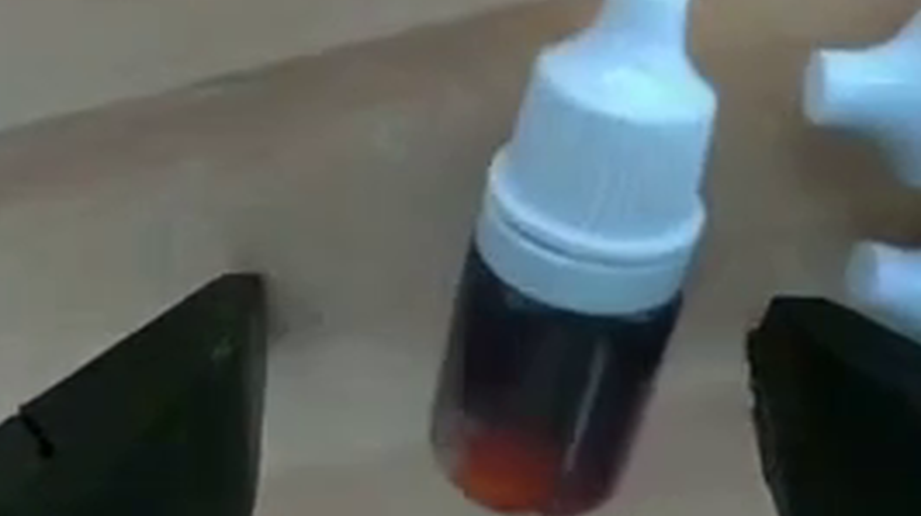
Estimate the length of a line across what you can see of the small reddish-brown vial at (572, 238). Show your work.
Real size ≈ 1.7 cm
Opposite edges: (481, 214), (685, 269)
Size in the image = √((685 − 481)² + (269 − 214)²) = 211 px
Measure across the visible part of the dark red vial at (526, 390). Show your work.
Real size ≈ 1.7 cm
Opposite edges: (445, 371), (637, 417)
Size in the image = √((637 − 445)² + (417 − 371)²) = 197 px
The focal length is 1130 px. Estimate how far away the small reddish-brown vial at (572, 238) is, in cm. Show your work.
Depth = focal length × real size ÷ size in the image = 1130 × 1.7 ÷ 211 = 9.1 cm
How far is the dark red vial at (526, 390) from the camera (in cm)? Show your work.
Depth = focal length × real size ÷ size in the image = 1130 × 1.7 ÷ 197 = 9.8 cm
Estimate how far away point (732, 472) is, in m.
0.119
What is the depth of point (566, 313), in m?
0.091
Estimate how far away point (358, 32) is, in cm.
9.5
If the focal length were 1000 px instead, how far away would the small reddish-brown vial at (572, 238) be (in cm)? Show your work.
Depth = focal length × real size ÷ size in the image = 1000 × 1.7 ÷ 211 = 8.1 cm
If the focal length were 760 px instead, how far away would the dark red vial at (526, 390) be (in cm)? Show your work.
Depth = focal length × real size ÷ size in the image = 760 × 1.7 ÷ 197 = 6.6 cm
